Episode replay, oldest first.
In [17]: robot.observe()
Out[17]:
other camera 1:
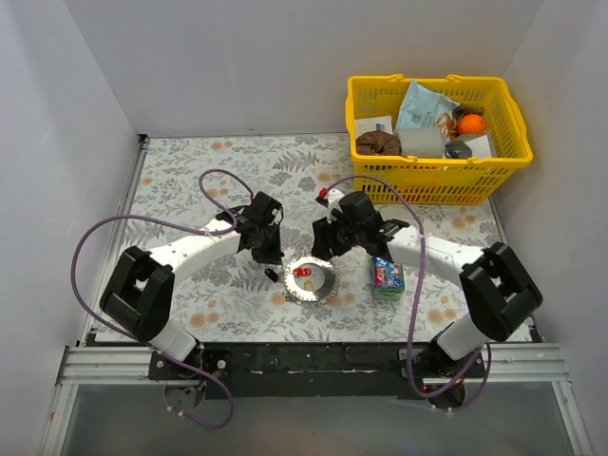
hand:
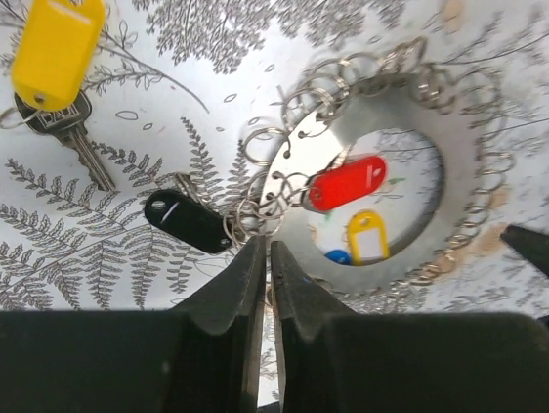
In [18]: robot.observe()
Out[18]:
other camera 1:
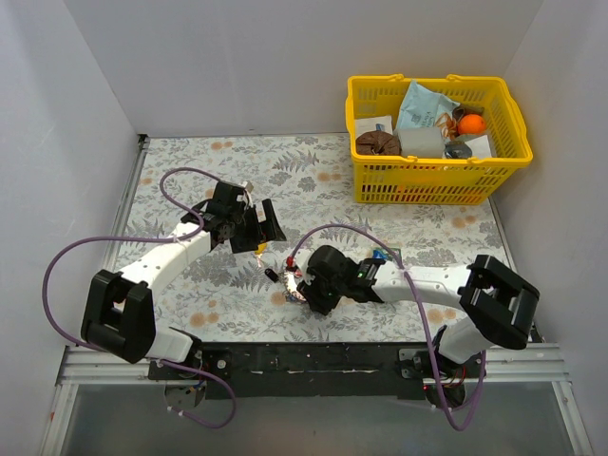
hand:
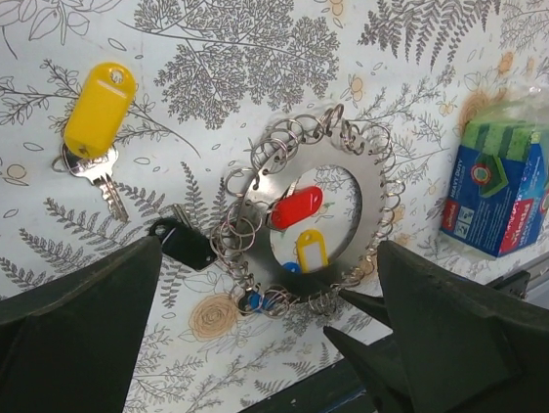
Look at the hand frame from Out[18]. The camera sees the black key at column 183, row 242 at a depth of 23.7 cm.
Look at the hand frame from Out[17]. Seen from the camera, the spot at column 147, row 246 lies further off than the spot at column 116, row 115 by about 3.6 cm.
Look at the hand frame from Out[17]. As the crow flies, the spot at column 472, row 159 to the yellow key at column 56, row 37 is 22.0 cm.
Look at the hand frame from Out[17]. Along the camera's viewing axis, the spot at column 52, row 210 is 16.8 cm out.
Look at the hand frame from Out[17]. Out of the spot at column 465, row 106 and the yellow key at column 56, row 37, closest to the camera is the yellow key at column 56, row 37.
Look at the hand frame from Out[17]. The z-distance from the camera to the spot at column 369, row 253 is 24.3 cm.
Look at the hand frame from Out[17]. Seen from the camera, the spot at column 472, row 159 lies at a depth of 22.8 cm.
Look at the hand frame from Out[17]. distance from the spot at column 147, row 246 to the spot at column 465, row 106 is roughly 18.4 cm
